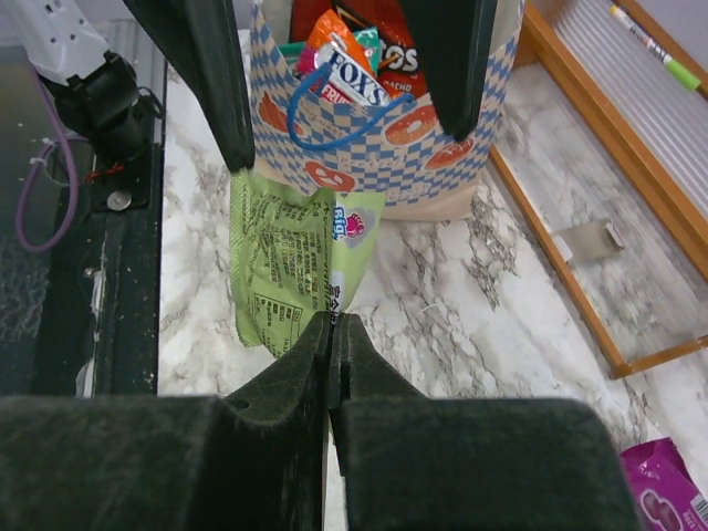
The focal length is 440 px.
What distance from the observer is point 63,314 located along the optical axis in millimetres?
480

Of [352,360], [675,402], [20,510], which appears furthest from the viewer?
[675,402]

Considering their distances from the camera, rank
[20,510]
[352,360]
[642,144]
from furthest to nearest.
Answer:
[642,144] → [352,360] → [20,510]

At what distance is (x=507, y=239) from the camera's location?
0.544m

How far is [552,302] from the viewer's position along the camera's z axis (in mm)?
507

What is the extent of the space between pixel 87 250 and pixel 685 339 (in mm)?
705

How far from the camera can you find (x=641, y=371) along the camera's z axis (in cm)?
47.2

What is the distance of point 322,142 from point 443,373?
0.889 ft

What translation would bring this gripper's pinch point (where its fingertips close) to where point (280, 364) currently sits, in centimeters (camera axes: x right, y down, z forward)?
(-1.0, 0.3, -5.2)

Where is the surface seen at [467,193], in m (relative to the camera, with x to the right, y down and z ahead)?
(0.126, -0.085, 0.495)

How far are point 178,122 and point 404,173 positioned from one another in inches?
15.62

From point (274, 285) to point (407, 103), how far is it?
19.1 centimetres

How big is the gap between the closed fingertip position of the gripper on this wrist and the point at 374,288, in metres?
0.362

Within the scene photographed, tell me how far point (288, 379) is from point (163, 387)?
1.379ft

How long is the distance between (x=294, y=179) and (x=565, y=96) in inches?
18.63

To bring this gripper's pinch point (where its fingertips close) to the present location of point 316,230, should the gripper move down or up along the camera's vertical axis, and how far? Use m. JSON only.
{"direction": "up", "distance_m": 0.031}

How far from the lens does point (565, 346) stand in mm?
483

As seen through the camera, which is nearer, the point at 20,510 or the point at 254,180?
the point at 20,510

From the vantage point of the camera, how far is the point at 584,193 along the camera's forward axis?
0.581 m

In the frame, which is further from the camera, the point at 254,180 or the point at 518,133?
the point at 518,133

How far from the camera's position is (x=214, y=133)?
11.6 centimetres

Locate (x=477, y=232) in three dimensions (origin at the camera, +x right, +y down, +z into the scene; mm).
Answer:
(153, -44, 548)

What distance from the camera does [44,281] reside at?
498mm

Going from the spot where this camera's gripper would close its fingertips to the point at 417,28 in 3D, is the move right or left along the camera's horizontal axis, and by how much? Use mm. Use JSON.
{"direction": "right", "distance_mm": 28}

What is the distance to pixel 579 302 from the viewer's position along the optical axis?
19.02 inches

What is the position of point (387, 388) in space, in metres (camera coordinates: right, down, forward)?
(0.006, 0.023, 0.083)
